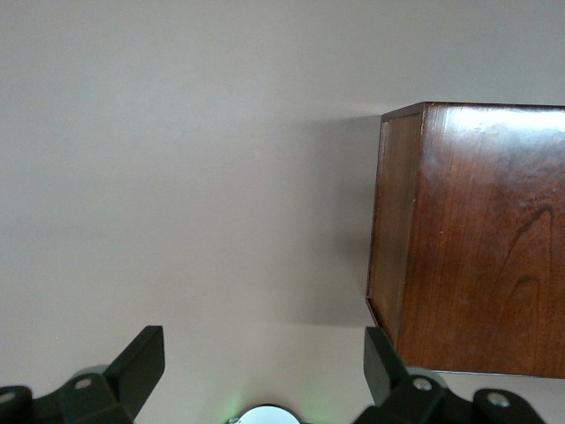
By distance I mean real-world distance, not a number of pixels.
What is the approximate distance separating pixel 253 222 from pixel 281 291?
0.146m

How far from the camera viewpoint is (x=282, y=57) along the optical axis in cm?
57.9

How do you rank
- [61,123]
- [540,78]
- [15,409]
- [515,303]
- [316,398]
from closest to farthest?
1. [15,409]
2. [515,303]
3. [540,78]
4. [61,123]
5. [316,398]

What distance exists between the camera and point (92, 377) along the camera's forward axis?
11.1 centimetres

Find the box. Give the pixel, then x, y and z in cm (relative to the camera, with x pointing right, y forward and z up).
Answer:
(477,238), at (23.3, 41.4, -2.8)

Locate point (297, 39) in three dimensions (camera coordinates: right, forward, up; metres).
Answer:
(0.020, 0.571, 0.296)

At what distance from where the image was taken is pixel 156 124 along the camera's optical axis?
0.612 metres

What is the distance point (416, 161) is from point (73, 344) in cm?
75.3

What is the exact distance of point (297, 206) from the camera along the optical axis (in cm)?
63.1

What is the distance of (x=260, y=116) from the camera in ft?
1.970

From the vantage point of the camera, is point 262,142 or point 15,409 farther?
point 262,142

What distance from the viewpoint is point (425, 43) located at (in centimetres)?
56.3

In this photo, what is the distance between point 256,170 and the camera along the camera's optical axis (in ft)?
2.036

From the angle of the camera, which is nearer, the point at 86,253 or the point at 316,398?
the point at 86,253

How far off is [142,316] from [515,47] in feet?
2.742

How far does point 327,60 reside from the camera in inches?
22.68

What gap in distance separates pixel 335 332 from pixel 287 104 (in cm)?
44.5

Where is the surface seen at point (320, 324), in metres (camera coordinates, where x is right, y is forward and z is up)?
(0.069, 0.679, -0.216)
